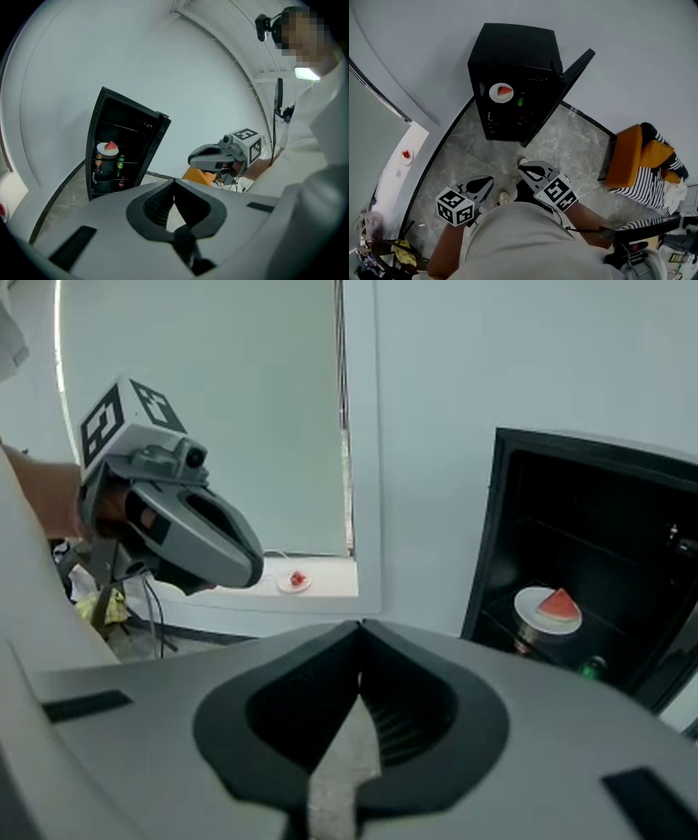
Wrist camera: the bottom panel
From where the picture was taken, the spot at (292,426) is about 0.851 m away.
The spot at (486,529) has a depth from the camera of 0.459 m.
As for the spot at (441,335) and the spot at (261,633), the farther away is the spot at (261,633).
From the viewpoint of this photo, the spot at (342,313) is 0.574 m away.
The estimated depth of the spot at (165,394) from the camera is 0.812 m.
The spot at (435,481) sits 0.790 m from the camera.
A string stretched from the spot at (435,481) to the spot at (261,633) would measure 1.040 m.
The straight-line distance between the spot at (486,529) and the spot at (165,394) is 1.251 m.
